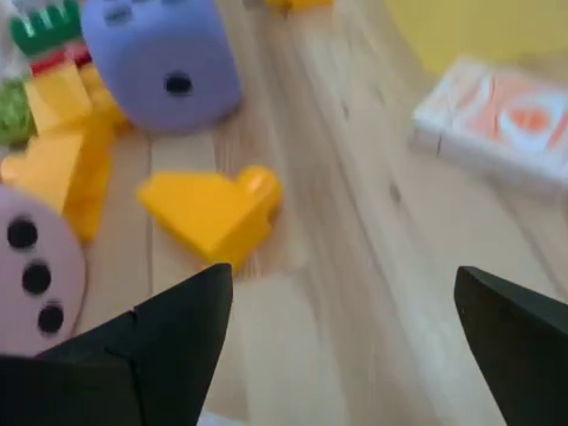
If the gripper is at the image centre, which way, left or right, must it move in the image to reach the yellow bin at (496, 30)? right
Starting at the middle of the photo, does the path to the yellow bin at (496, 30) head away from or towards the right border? towards
